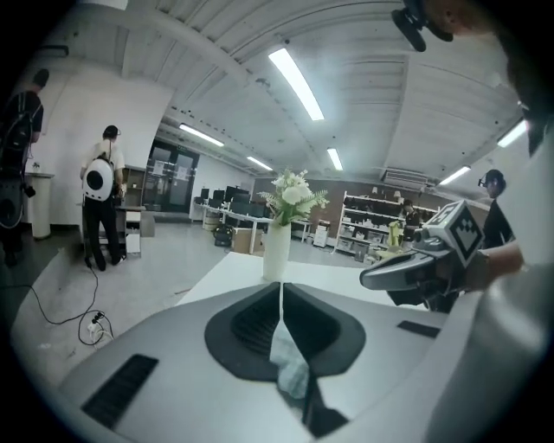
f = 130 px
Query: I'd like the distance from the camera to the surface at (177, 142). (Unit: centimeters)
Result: 299
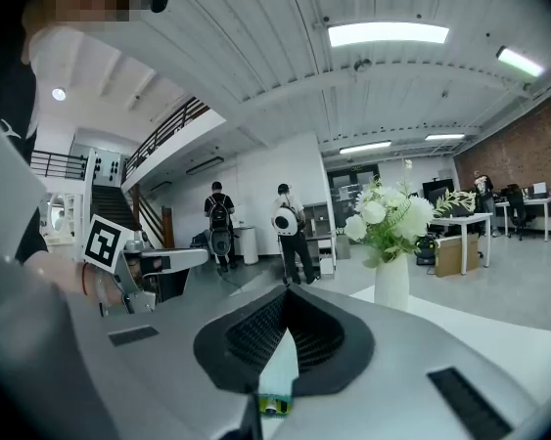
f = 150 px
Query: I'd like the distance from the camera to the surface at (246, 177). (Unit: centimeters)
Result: 330
